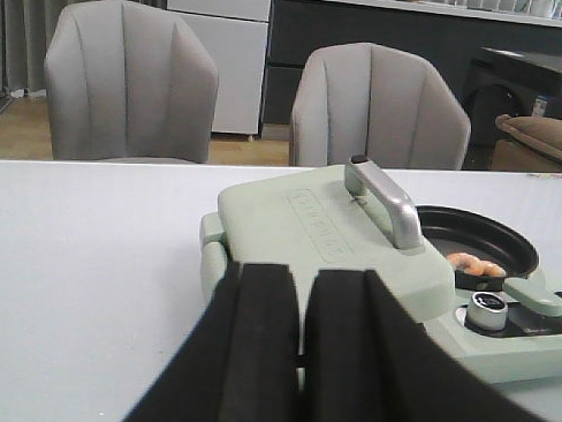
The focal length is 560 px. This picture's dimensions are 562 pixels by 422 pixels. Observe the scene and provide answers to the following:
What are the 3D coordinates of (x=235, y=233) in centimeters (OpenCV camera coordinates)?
(-4.2, 2.1, 53.1)

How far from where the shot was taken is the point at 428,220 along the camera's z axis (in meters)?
0.680

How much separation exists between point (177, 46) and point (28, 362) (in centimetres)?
135.1

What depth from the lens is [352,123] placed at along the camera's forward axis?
58.17 inches

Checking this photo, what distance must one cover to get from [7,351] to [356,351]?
48.8 cm

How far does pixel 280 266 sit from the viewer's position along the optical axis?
0.114 meters

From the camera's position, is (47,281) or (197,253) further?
(197,253)

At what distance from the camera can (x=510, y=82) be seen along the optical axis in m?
2.193

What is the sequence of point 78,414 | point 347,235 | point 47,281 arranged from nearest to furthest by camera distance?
point 78,414
point 347,235
point 47,281

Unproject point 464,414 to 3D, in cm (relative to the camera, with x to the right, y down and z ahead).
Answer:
(2.2, 2.4, 6.9)

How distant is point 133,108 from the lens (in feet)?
5.673

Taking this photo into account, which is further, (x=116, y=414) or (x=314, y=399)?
(x=116, y=414)

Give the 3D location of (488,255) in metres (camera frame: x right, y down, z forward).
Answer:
(0.237, 0.050, 0.640)

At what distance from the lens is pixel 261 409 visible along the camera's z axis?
77 millimetres

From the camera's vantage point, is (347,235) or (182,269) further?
(182,269)

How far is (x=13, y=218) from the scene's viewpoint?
0.720m

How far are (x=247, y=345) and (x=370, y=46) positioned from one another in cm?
150.5

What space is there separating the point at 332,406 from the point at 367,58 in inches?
58.42

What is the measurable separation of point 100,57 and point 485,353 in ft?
4.804

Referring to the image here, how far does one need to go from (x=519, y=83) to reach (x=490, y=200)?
1.401m

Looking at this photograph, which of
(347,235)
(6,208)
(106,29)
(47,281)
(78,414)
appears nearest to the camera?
(78,414)

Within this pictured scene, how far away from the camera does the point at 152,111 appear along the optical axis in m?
1.739

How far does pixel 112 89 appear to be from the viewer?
1677 millimetres
